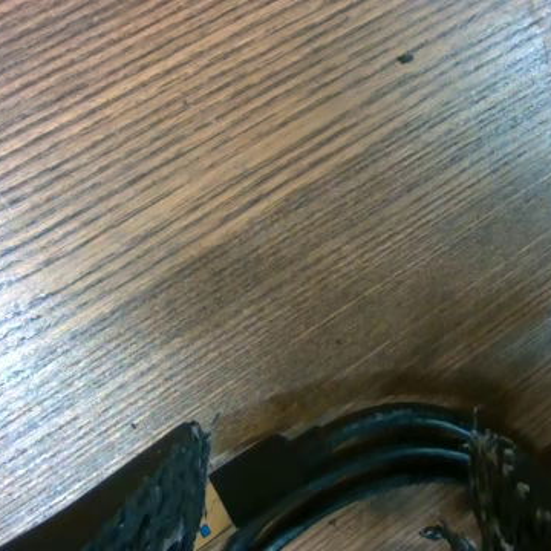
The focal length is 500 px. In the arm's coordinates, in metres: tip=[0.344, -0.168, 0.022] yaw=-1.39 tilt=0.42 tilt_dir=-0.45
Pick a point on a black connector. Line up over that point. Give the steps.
Black connector: at (257, 475)
Going straight down, the gripper lands at: (309, 389)
Error right in the image: about -0.013 m
Error up in the image: about -0.022 m
Image right, in the arm's axes = (cos(yaw), sin(yaw)) = (cos(-1.39), sin(-1.39)) = (0.180, -0.984)
Image up, in the arm's axes = (-sin(yaw), cos(yaw)) = (0.984, 0.180)
Move = error right * image right + error up * image up = -0.013 * (0.180, -0.984) + (-0.022) * (0.984, 0.180) = (-0.024, 0.009) m
Target = tip + move = (0.344, -0.168) + (-0.024, 0.009) = (0.320, -0.159) m
Length of the move = sqrt((-0.024)^2 + 0.009^2) = 0.026 m
Already lined up (within 0.02 m)? 0.026 >= 0.02, so no
